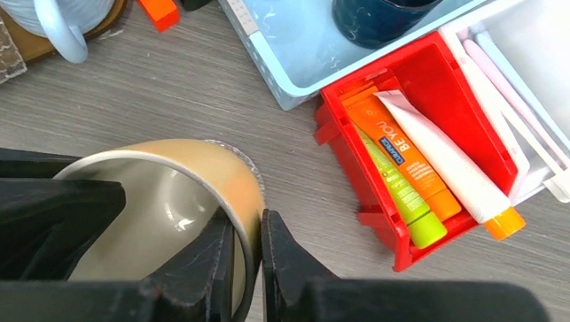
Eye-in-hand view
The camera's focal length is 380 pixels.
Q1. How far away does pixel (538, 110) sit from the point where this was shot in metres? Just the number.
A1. 0.397

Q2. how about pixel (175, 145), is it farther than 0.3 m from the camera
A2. No.

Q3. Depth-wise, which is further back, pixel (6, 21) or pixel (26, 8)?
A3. pixel (6, 21)

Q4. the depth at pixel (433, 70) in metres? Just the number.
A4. 0.358

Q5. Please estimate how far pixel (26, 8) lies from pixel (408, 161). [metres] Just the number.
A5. 0.345

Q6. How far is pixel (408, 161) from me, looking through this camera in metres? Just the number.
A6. 0.360

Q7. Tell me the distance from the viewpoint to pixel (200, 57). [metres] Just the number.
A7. 0.386

